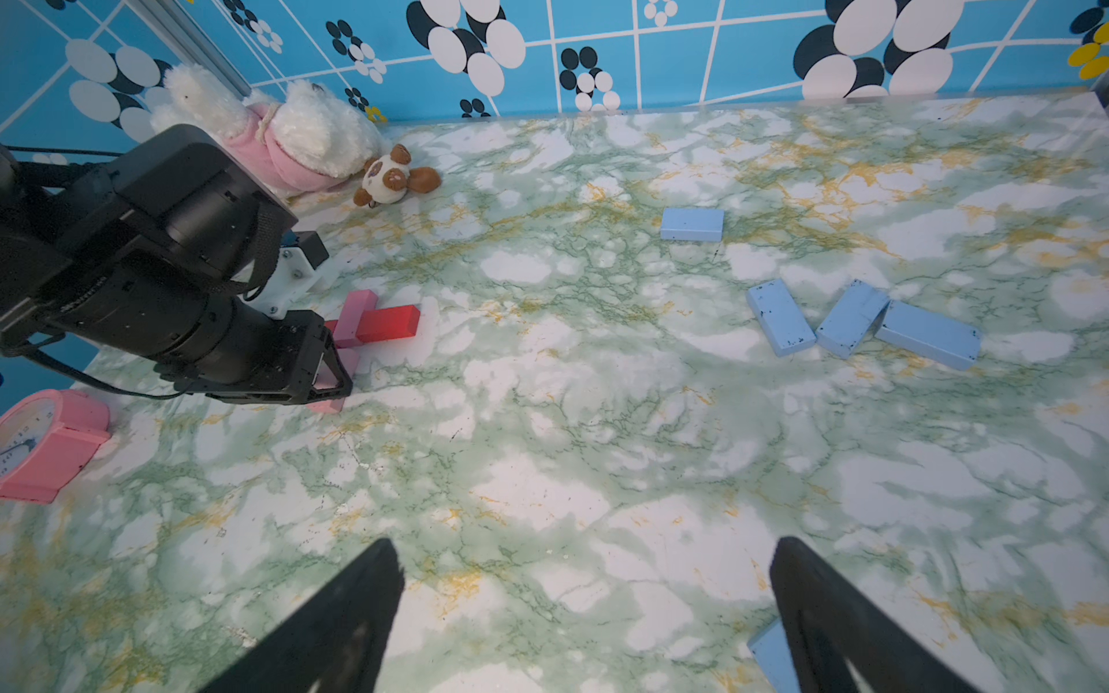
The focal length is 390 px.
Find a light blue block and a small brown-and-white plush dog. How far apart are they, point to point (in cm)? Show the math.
Light blue block: at (945, 340), depth ≈ 29.1 cm
Small brown-and-white plush dog: at (390, 179), depth ≈ 49.5 cm
Offset in the image plane ≈ 54.9 cm
Depth offset = 49.5 - 29.1 = 20.4 cm
Total distance = √(offset in the image plane² + depth offset²) = √(54.9² + 20.4²) = 58.6 cm
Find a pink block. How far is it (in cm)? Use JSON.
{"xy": [360, 299], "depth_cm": 43.2}
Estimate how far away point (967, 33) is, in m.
0.409
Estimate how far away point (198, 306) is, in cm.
25.2
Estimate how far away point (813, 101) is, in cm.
46.6
